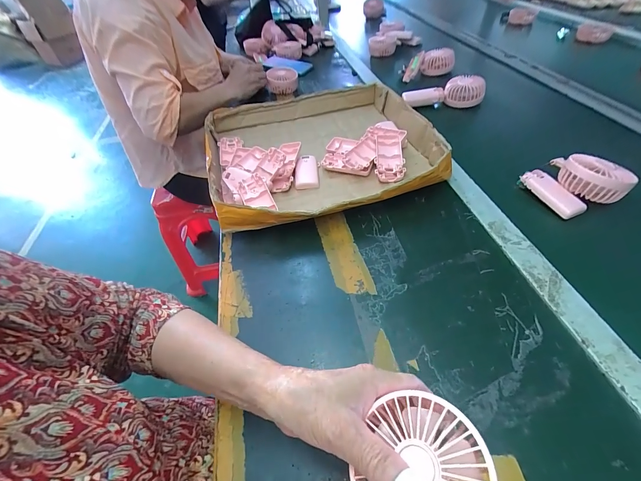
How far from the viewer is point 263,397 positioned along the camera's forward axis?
0.718 ft

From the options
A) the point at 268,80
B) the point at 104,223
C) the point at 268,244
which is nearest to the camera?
the point at 268,244

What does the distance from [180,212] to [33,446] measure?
983mm

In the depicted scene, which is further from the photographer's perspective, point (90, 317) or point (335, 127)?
point (335, 127)

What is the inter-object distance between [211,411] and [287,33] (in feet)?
4.04

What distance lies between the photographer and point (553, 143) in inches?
26.50

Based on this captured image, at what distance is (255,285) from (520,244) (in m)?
0.38

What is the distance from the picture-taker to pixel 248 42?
111.6 cm

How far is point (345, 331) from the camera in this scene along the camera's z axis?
360 mm

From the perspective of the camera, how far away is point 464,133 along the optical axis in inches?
28.30

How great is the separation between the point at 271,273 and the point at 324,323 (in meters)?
0.11

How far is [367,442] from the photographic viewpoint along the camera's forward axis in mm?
186

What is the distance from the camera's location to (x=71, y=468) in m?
0.17

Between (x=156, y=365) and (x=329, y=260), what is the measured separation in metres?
0.24

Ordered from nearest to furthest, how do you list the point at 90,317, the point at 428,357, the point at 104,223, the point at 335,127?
the point at 90,317 → the point at 428,357 → the point at 335,127 → the point at 104,223

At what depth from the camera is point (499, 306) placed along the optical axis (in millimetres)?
365

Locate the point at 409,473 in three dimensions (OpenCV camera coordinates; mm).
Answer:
(52, 136, 174)

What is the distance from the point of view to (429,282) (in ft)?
1.30

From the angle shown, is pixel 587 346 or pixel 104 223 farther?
pixel 104 223

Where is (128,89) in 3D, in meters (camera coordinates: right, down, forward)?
(-0.401, -0.314, 0.623)

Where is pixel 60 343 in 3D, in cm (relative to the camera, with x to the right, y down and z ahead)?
(-18.0, 7.2, 20.7)

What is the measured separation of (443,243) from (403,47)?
95.7 centimetres

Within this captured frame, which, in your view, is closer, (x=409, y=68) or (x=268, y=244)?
(x=268, y=244)
